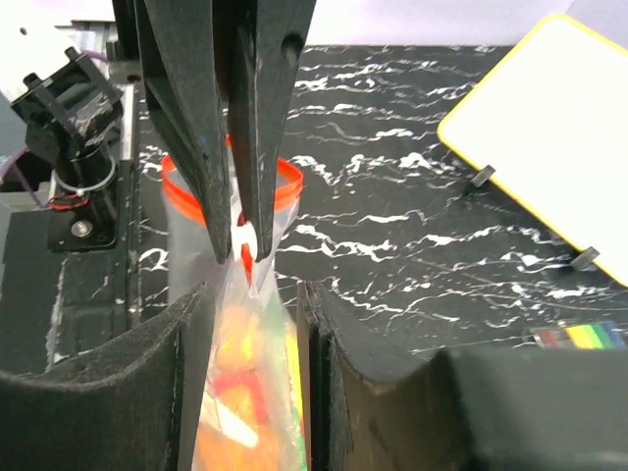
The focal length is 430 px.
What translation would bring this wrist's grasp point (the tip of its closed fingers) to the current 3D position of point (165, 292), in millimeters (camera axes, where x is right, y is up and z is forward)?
(-129, -39, 270)

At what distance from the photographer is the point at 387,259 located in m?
0.488

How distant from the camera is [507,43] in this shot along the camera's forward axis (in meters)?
0.787

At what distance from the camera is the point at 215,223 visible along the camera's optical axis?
0.517 ft

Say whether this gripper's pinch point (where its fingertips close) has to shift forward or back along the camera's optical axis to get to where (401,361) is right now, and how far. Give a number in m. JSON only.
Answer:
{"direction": "back", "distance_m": 0.074}

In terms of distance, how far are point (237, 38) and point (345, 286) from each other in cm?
34.7

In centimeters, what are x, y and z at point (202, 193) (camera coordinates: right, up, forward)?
(-4.2, 1.6, 15.8)

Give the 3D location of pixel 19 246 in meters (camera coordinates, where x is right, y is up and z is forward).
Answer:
(-0.306, -0.012, 0.415)

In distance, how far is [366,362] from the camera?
7.5cm

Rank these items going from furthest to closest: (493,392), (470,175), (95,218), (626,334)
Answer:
(470,175)
(626,334)
(95,218)
(493,392)

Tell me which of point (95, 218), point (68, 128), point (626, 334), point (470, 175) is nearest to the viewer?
point (68, 128)

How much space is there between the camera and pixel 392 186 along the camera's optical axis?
55.0 centimetres

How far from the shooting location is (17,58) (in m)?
0.331

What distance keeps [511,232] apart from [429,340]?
0.642 feet

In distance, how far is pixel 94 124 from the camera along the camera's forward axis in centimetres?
37.8

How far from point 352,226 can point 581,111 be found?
30.8 centimetres

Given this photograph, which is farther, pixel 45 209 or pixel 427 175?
pixel 427 175

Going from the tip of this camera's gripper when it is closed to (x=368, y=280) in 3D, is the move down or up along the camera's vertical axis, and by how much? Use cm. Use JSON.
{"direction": "down", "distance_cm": 3.0}

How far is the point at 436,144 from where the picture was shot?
1.990 ft

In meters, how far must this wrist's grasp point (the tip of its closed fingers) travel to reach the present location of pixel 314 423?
0.063

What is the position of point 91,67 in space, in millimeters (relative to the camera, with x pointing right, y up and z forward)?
(-204, 155, 373)

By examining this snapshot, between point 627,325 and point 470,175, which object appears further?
point 470,175

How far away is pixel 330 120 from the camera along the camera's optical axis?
59.8cm

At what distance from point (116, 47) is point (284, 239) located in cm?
32.1

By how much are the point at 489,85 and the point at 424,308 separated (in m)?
0.308

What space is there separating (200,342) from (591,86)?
1.942ft

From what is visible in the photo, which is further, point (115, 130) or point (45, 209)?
point (115, 130)
